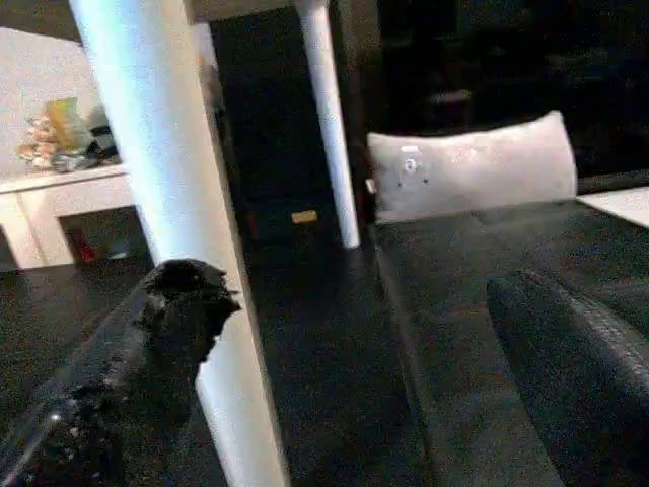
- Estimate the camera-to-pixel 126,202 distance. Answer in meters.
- 0.899 meters or so.
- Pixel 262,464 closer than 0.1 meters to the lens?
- No
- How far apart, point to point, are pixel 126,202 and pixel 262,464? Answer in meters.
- Close to 0.838 meters.
